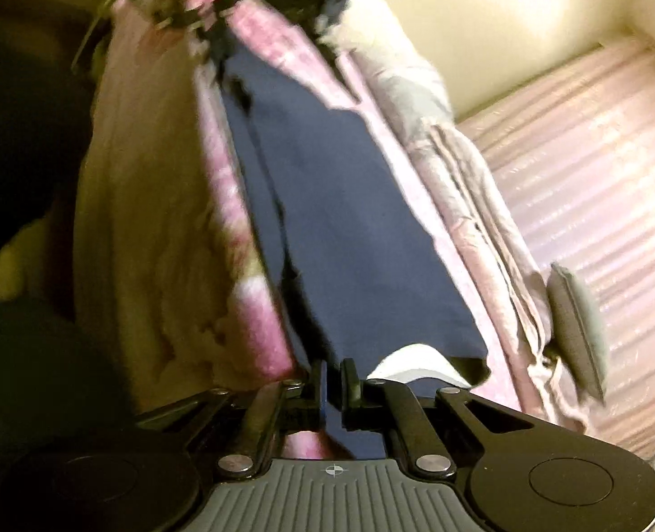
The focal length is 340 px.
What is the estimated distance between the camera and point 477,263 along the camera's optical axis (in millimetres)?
682

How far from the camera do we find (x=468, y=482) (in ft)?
0.160

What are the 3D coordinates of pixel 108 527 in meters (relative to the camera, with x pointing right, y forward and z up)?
(-0.036, 0.032, -0.041)

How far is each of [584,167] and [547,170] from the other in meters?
0.234

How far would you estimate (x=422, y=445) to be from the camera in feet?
0.197

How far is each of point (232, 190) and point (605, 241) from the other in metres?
1.935

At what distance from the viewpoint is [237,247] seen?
0.519 ft

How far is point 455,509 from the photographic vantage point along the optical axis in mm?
43

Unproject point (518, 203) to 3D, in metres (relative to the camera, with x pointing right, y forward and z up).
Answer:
(1.057, 1.632, 0.364)

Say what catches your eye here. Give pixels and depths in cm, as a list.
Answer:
- bed cover (245,226): 16.6 cm

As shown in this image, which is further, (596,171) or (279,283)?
(596,171)

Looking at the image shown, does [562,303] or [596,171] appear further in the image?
[596,171]

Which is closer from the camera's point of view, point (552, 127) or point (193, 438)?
point (193, 438)

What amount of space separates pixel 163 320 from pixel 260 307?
0.078 m

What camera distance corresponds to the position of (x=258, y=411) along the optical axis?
7.4cm

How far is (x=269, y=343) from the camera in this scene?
0.467 ft

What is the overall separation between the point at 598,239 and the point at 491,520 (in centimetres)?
195.8

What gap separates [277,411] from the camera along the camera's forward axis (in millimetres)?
76
